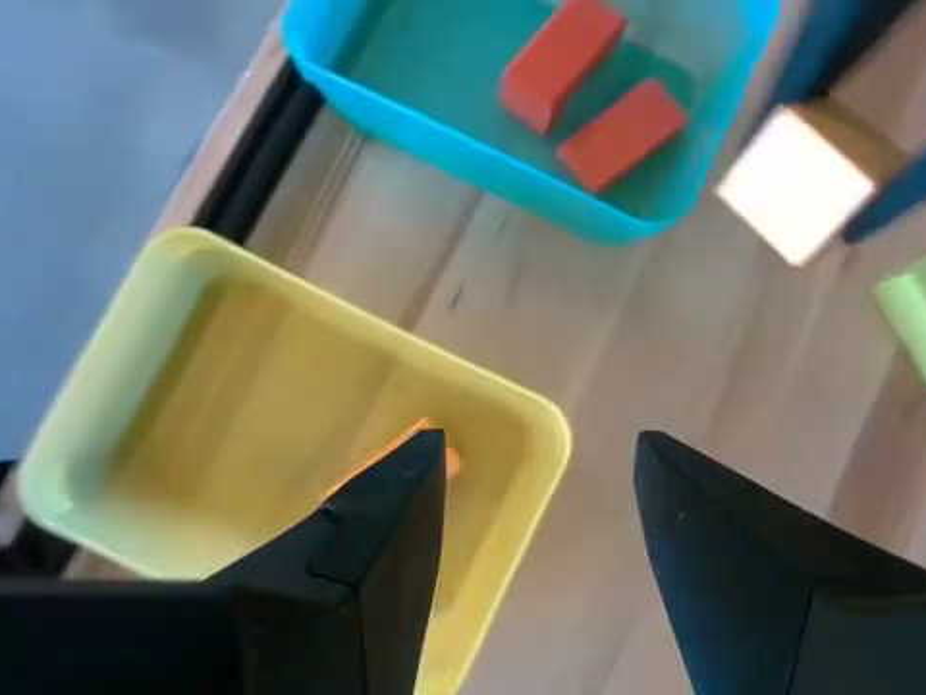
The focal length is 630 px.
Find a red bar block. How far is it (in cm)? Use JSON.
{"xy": [577, 37], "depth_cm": 29.3}
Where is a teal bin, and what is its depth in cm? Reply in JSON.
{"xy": [402, 58], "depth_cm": 32.2}
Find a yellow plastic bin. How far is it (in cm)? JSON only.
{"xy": [244, 385], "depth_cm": 30.3}
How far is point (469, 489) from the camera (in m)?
0.30
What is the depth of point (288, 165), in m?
0.31
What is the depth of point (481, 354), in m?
0.31
